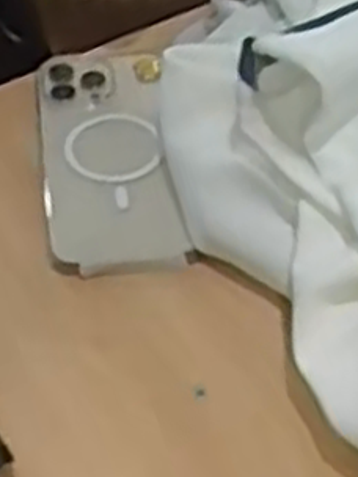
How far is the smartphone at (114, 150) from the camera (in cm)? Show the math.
Edge pixels: (90, 53), (119, 269)
Actual span across the view ≈ 11.9 cm
Span in pixels = √((119 − 90)² + (269 − 53)²) = 218 px
Focal length ≈ 1090 px
Distance from the camera = focal length × actual span ÷ span in pixels = 1090 × 11.9 ÷ 218 = 59.5 cm
